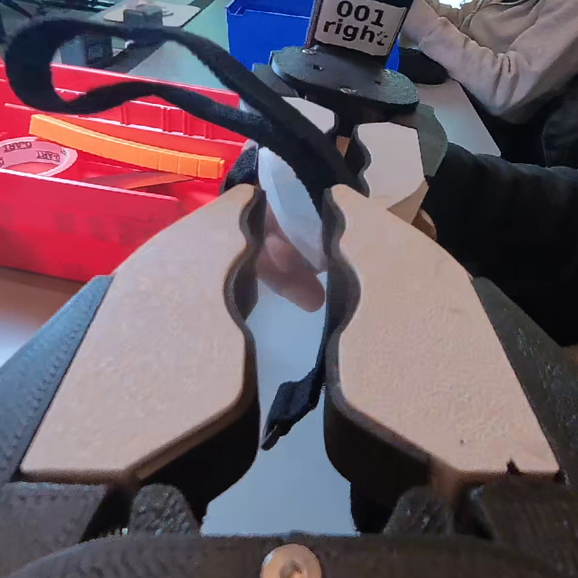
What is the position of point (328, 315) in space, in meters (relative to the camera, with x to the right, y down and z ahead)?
(0.008, 0.005, 0.111)

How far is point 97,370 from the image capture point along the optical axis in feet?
0.257

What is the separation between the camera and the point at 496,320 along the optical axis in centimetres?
8.7

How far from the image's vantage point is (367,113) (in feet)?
0.727

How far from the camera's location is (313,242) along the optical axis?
15.8 centimetres

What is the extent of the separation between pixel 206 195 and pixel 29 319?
0.217 metres

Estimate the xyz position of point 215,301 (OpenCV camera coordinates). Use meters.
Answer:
(-0.013, 0.001, 0.091)

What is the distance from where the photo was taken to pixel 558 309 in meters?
0.388

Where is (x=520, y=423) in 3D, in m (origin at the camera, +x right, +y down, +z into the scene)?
(0.031, 0.017, 0.072)

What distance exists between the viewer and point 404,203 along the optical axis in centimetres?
17.5

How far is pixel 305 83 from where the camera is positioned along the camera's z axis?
217 mm

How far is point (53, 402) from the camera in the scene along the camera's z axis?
7.4 centimetres

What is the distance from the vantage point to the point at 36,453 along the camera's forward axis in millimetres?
68

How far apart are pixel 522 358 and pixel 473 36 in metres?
1.176
